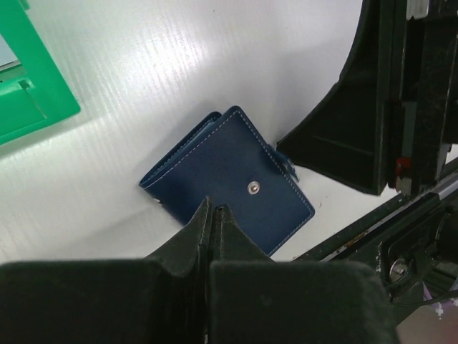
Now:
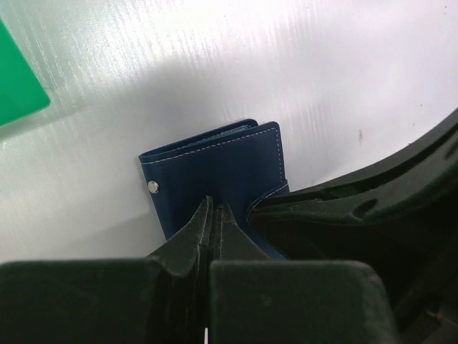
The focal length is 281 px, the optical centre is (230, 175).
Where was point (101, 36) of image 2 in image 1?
[118, 62]
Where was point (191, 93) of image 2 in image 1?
[188, 102]
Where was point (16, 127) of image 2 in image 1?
[58, 129]
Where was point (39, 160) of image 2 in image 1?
[73, 153]
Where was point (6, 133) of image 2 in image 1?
[51, 133]
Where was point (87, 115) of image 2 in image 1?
[107, 119]
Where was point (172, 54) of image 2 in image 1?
[172, 72]
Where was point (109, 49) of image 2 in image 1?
[123, 71]
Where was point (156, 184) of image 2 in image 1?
moved
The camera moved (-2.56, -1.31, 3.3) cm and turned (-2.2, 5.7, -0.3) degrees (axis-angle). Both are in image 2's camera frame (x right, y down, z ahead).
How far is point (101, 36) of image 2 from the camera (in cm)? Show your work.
Same point in image 1: (118, 62)
Lens distortion: small
Corrected for the turn = (118, 62) rotated by (2.2, -5.7, 0.3) degrees = (83, 43)
Shift in x = 83 - 101 = -18 px
Pixels from centre = 83 - 230 = -147 px
Depth = (focal length * move right - pixels from centre * move ahead) / shift = (281 * (-2.56) - (-147) * 3.3) / (-18) = (-719.36 - (-485.1)) / (-18) = -234.26 / (-18) = 13.0 cm
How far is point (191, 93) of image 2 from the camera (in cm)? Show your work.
Same point in image 1: (188, 102)
Lens distortion: small
Corrected for the turn = (188, 102) rotated by (2.2, -5.7, 0.3) degrees = (159, 88)
Shift in x = 159 - 191 = -32 px
Pixels from centre = 159 - 230 = -71 px
Depth = (focal length * move right - pixels from centre * move ahead) / shift = (281 * (-2.56) - (-71) * 3.3) / (-32) = (-719.36 - (-234.3)) / (-32) = -485.06 / (-32) = 15.2 cm
